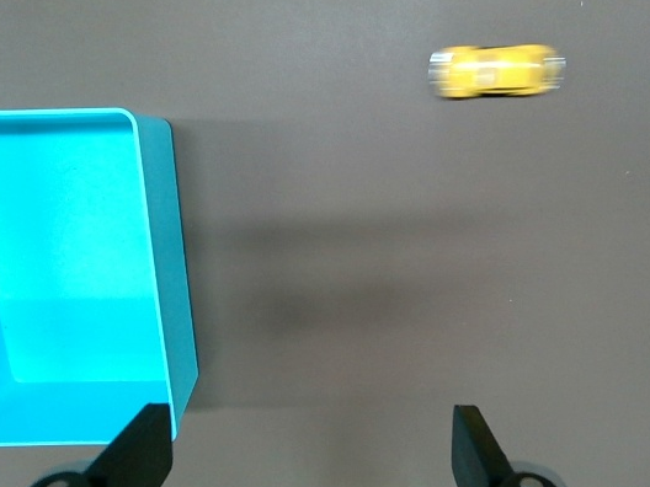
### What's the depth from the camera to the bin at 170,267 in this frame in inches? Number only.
18.4

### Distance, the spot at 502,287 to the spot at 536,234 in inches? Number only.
2.7

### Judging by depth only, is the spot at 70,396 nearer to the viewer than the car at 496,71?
No.

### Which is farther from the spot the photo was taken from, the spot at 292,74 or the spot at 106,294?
spot at 106,294

